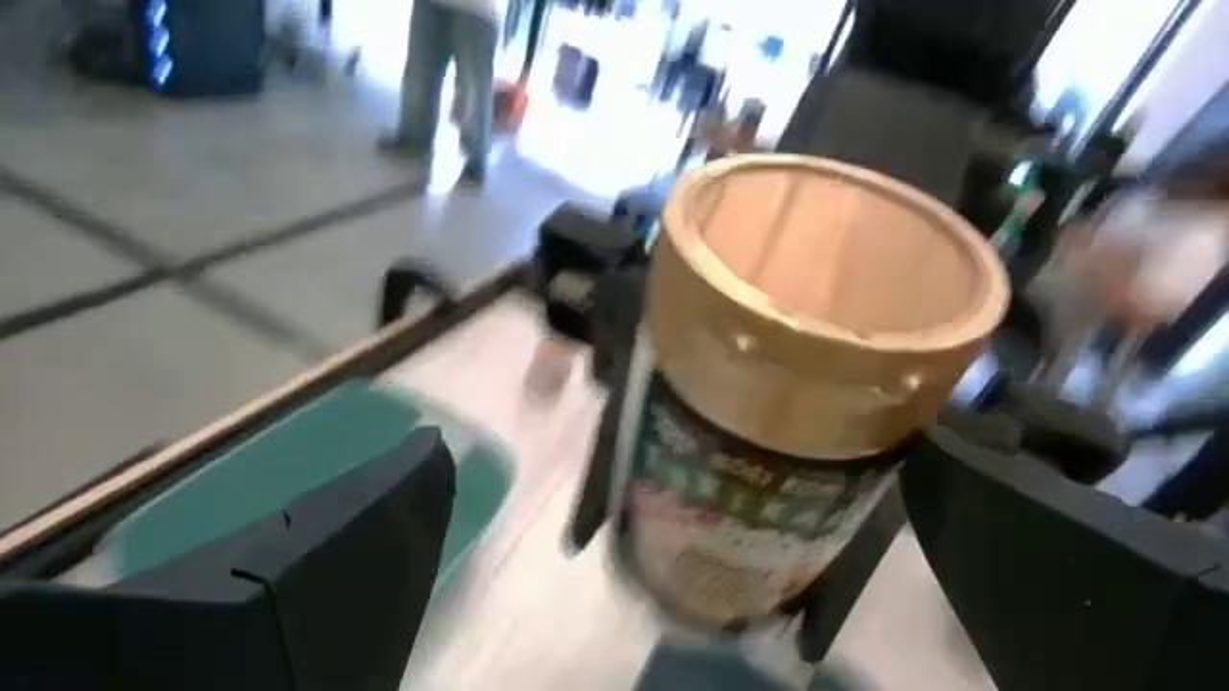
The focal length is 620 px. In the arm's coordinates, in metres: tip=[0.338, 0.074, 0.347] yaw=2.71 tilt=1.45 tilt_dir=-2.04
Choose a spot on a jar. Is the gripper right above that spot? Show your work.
Jar: pixel (817, 365)
Spot straight below the gripper: (677, 459)
Gap right in the image ≈ 0.009 m
Gap up in the image ≈ -0.011 m, ignoring height (the point only appears above the landing spot because of the viewpoint)
Image right, in the arm's axes = (cos(yaw), sin(yaw)) = (cos(2.71), sin(2.71)) = (-0.908, 0.418)
Image up, in the arm's axes = (-sin(yaw), cos(yaw)) = (-0.418, -0.908)
Move = gap right × image right + gap up × image up = 0.009 × (-0.908, 0.418) + (-0.011) × (-0.418, -0.908) = (-0.004, 0.014) m
New position = tip + move = (0.338, 0.074) + (-0.004, 0.014) = (0.334, 0.088) m
Distance to move = √((-0.004)² + 0.014²) = 0.015 m
Lined up (within 0.02 m)? 0.015 < 0.02, so yes
